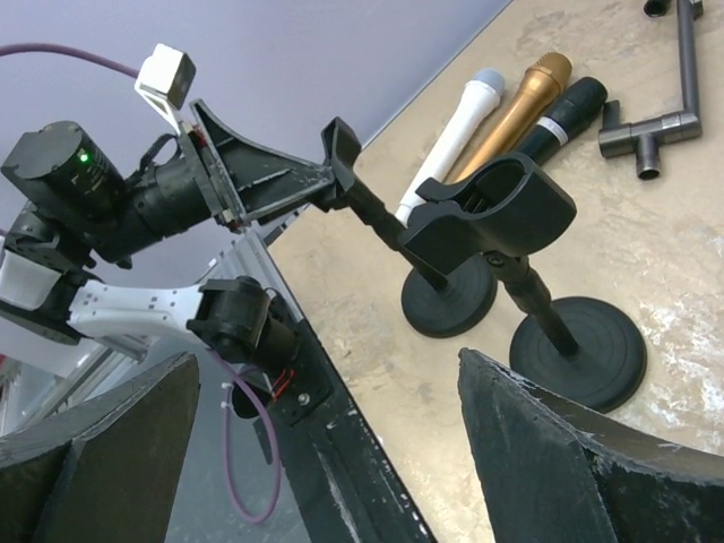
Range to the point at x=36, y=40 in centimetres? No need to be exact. The camera is 58 cm from the point at x=36, y=40.
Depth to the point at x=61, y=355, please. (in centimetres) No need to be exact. Its depth is about 89 cm.
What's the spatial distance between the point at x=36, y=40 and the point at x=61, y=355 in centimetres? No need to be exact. About 58 cm apart.
